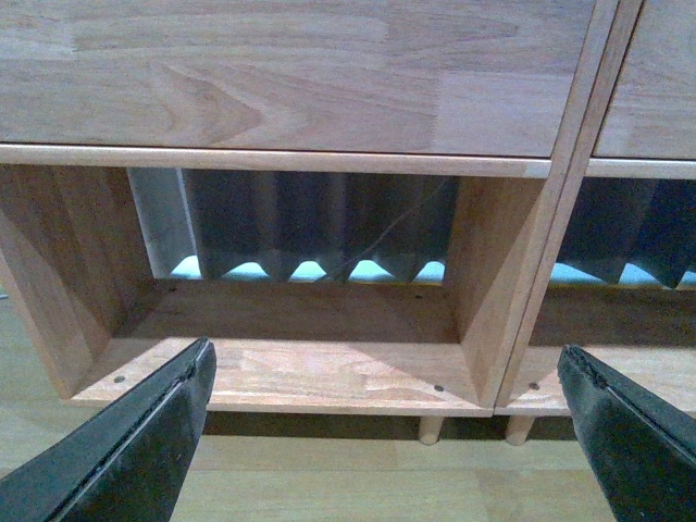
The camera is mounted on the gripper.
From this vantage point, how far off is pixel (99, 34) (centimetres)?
34.8cm, roughly.
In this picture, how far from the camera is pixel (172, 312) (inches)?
29.1in from the camera.
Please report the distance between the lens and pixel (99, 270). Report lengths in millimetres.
About 630mm.
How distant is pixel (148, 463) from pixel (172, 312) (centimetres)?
roughly 71.7cm
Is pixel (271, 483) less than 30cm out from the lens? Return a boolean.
false
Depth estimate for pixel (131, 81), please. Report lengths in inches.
The depth is 14.3in.
